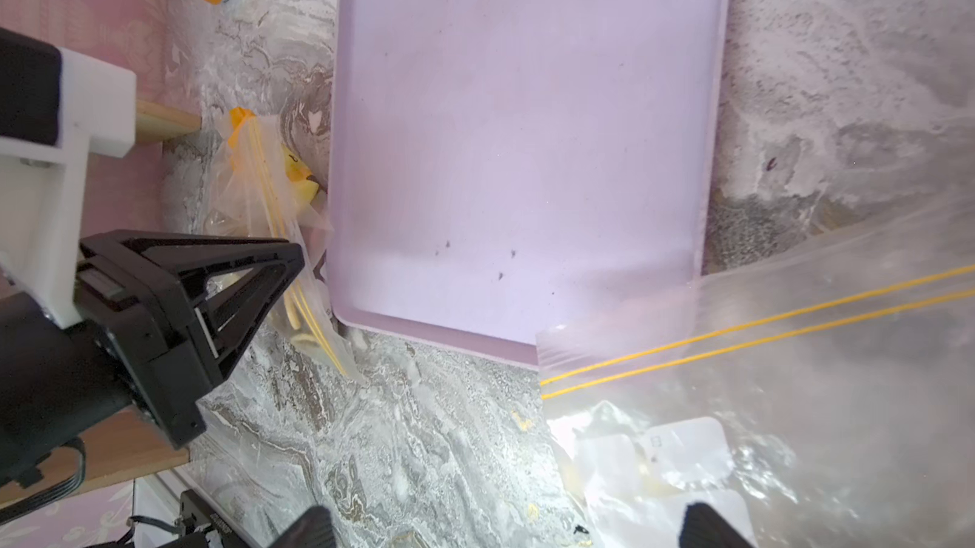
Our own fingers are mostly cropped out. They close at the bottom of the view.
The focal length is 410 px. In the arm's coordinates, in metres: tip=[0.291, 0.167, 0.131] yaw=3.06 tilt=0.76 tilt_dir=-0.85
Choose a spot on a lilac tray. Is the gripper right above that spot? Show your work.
Lilac tray: pixel (527, 62)
Going straight down, the gripper lands at: (610, 448)
Offset right in the picture: about -0.062 m
Offset up in the picture: about 0.179 m
Picture right, in the arm's axes = (cos(yaw), sin(yaw)) = (cos(3.06), sin(3.06)) = (-0.997, 0.082)
Picture up, in the arm's axes = (-sin(yaw), cos(yaw)) = (-0.082, -0.997)
Move = offset right * picture right + offset up * picture up = -0.062 * (-0.997, 0.082) + 0.179 * (-0.082, -0.997) = (0.047, -0.184) m
New position = tip + move = (0.291, 0.167) + (0.047, -0.184) = (0.338, -0.017) m
Distance to move = sqrt(0.047^2 + (-0.184)^2) = 0.190 m
Lined up (within 0.02 m)? 0.190 >= 0.02, so no
